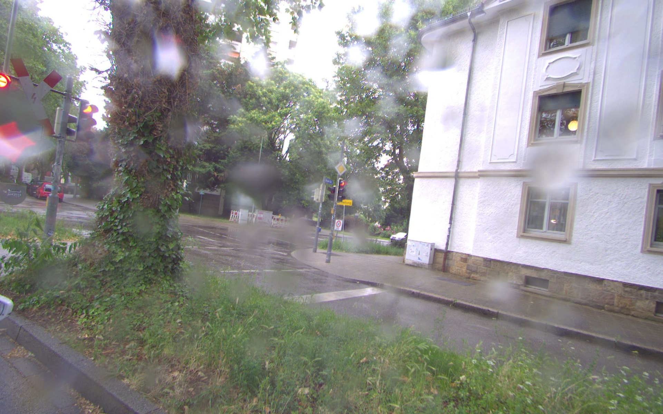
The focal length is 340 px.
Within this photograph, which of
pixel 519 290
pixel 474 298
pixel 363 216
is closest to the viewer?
pixel 474 298

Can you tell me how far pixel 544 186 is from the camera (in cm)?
1103

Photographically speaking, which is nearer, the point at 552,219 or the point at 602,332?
the point at 602,332

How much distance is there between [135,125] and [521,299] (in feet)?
32.6

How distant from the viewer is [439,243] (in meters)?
13.9

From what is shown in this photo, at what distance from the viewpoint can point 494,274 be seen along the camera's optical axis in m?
11.8

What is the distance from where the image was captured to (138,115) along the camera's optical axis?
408 cm

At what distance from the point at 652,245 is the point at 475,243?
4.72 meters

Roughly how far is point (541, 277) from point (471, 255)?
2.35 meters

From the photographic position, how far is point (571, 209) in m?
10.4

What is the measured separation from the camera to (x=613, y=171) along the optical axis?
9711mm

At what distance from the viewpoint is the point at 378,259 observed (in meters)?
15.5

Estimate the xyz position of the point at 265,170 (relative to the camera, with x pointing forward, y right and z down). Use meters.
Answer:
(34.39, -6.81, -4.41)

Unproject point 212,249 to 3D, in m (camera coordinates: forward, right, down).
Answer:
(11.70, -4.12, 1.12)

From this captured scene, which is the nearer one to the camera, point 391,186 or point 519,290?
point 519,290

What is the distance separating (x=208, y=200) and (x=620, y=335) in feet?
156

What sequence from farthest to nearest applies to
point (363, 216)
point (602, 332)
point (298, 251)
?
1. point (363, 216)
2. point (298, 251)
3. point (602, 332)

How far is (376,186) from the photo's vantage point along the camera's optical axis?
69.3 feet

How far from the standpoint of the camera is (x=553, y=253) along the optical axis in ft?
35.0

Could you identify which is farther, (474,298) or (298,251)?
(298,251)

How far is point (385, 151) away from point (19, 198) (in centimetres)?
1733

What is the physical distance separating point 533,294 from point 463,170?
5.02 m

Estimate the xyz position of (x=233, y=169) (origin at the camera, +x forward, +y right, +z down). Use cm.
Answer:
(3232, -938, -431)
